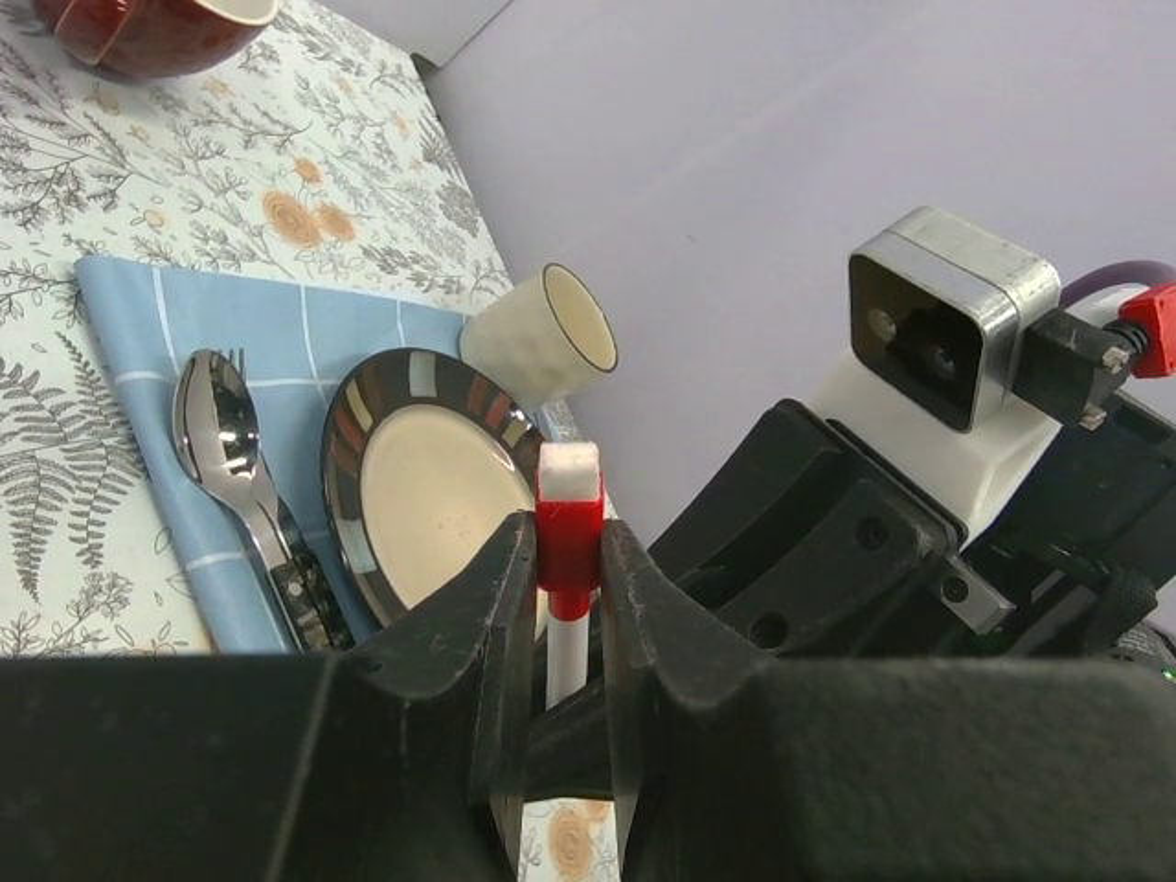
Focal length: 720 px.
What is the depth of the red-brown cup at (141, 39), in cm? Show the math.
True span ≈ 8.8 cm
Edge pixels: (57, 39), (252, 39)
Span in pixels = 252 − 57 = 195 px
Depth = focal length × true span / span in pixels = 720 × 8.8 / 195 = 32.5 cm
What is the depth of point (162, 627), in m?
0.27
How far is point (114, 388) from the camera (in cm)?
29.7
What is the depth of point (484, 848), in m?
0.07
